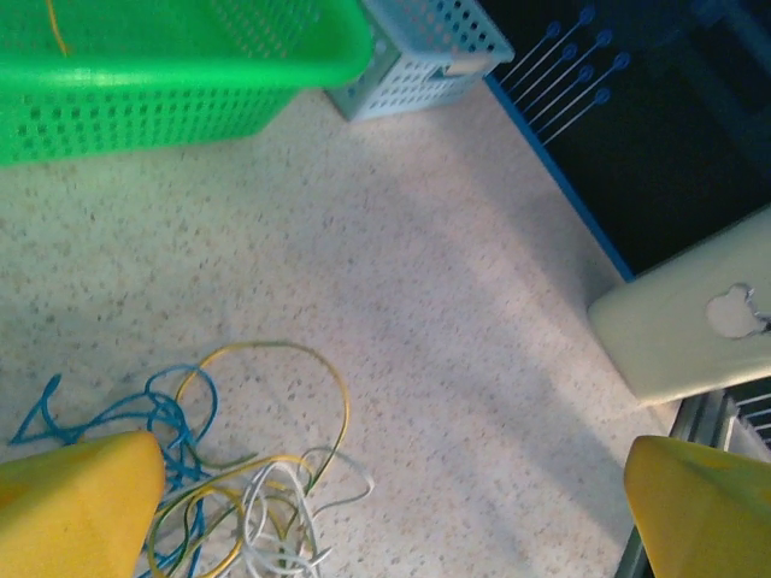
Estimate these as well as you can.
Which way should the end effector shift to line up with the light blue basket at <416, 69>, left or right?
right
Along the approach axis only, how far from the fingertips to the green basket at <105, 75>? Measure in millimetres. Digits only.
113
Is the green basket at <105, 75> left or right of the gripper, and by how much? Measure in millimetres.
104 to the left
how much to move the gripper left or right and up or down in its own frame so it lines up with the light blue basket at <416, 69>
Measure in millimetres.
17 to the right; 59 up
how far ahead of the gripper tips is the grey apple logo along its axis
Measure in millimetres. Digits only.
277
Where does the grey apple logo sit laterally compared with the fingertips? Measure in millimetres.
291 to the right
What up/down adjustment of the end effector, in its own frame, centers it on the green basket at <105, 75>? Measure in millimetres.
65 up
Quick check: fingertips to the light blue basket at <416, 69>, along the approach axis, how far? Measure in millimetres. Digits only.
345
